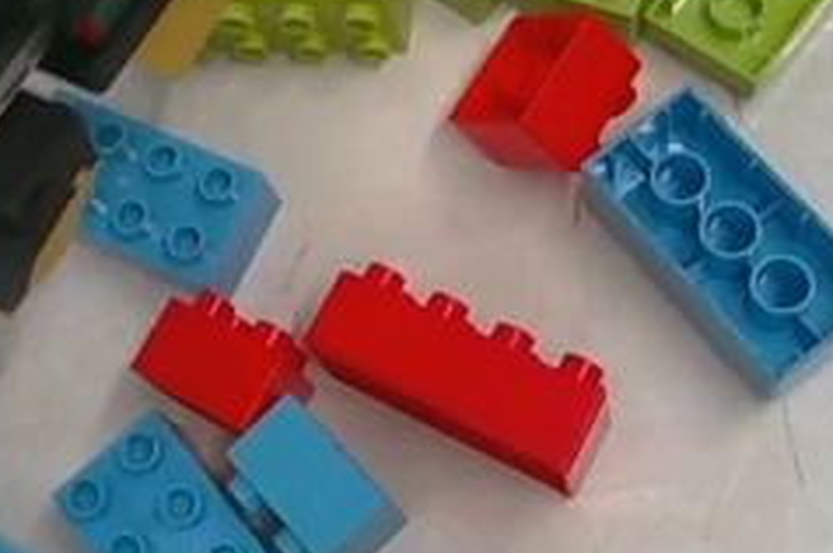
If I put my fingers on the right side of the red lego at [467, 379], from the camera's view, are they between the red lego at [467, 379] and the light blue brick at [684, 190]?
Yes.
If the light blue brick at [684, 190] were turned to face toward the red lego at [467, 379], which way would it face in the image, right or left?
Left.
